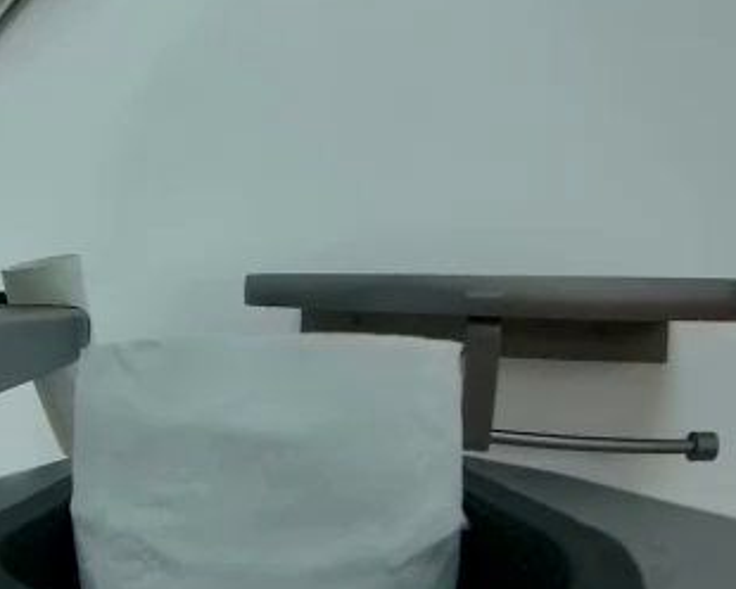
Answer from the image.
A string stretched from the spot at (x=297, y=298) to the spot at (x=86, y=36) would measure 84 cm.
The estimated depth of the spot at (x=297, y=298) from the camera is 20 cm.
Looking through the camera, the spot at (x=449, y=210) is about 29 cm away.
